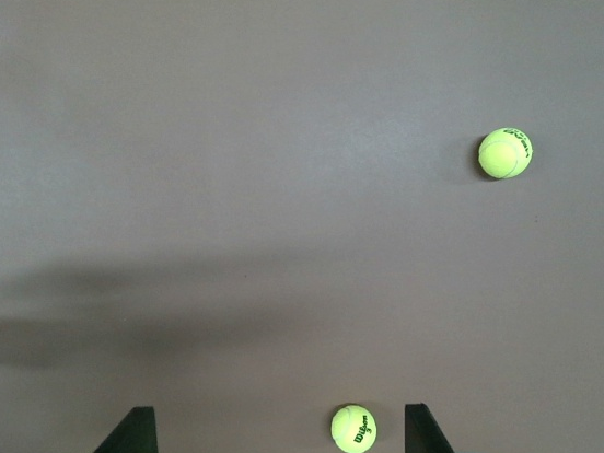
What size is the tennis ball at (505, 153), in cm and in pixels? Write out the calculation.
Actual size ≈ 6.4 cm
Edge pixels: (505, 128), (505, 177)
Size in pixels = 177 - 128 = 49 px
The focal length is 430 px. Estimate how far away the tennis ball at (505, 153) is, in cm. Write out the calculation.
Distance = focal length · actual size / size in pixels = 430 · 6.4 / 49 = 56.2 cm
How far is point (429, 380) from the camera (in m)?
0.66
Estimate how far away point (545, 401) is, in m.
0.66
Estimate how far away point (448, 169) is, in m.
0.61
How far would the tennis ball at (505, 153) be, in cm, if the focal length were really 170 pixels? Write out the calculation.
Distance = focal length · actual size / size in pixels = 170 · 6.4 / 49 = 22.2 cm
